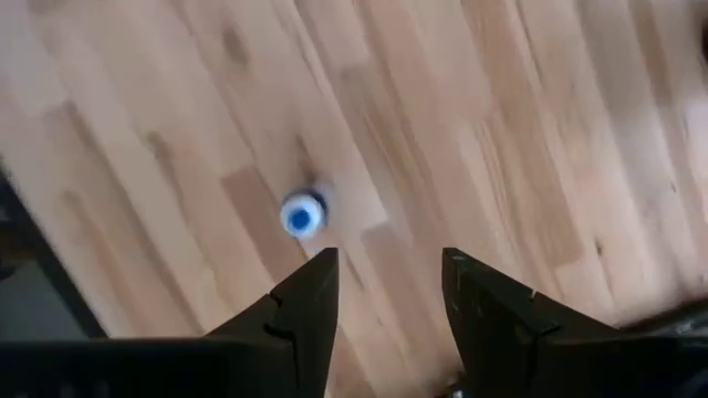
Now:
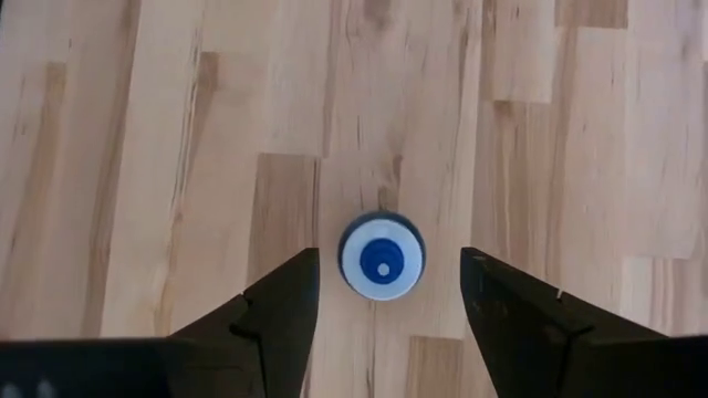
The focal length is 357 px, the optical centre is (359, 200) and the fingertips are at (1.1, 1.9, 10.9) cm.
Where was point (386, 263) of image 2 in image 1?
[302, 220]
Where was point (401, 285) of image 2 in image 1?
[310, 228]
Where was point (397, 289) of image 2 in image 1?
[312, 227]
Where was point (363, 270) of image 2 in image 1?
[295, 226]
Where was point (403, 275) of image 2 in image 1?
[312, 220]
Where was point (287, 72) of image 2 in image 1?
[204, 122]
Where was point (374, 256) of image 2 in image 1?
[296, 217]
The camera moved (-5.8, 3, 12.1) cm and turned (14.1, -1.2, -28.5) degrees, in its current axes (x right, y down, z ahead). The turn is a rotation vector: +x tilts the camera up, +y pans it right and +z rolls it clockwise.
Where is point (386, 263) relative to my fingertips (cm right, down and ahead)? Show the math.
Same point in image 1: (302, 220)
Lens distortion: small
With the camera's turn undone = (302, 220) rotated by (-14.1, 1.2, 28.5) degrees = (283, 278)
Shift in x = 283 - 386 = -103 px
Pixels from centre = 283 - 359 = -76 px
Depth = (focal length * move right - pixels from centre * move ahead) / shift = (357 * (-5.8) - (-76) * 12.1) / (-103) = (-2070.6 - (-919.6)) / (-103) = -1151 / (-103) = 11.2 cm
Right of the camera = (x - centre x) * depth / focal length = (386 - 359) * 11.2 / 357 = 0.8 cm
Down from the camera = (y - centre y) * depth / focal length = (263 - 200) * 11.2 / 357 = 2.0 cm
From the fingertips = (right, down, depth) - fingertips = (0.8, 2.0, 11.2) - (1.1, 1.9, 10.9) = (-0.3, 0.1, 0.3) cm
Between the fingers? yes
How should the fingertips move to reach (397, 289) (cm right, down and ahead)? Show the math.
Same point in image 1: (312, 227)
Lens distortion: small
With the camera's turn undone = (312, 227) rotated by (-14.1, 1.2, 28.5) degrees = (288, 289)
Shift in x = 288 - 397 = -109 px
Pixels from centre = 288 - 359 = -71 px
Depth = (focal length * move right - pixels from centre * move ahead) / shift = (357 * (-5.8) - (-71) * 12.1) / (-109) = (-2070.6 - (-859.1)) / (-109) = -1211.5 / (-109) = 11.1 cm
Right of the camera = (x - centre x) * depth / focal length = (397 - 359) * 11.1 / 357 = 1.2 cm
Down from the camera = (y - centre y) * depth / focal length = (289 - 200) * 11.1 / 357 = 2.8 cm
From the fingertips = (right, down, depth) - fingertips = (1.2, 2.8, 11.1) - (1.1, 1.9, 10.9) = (0.1, 0.9, 0.2) cm
Between the fingers? yes
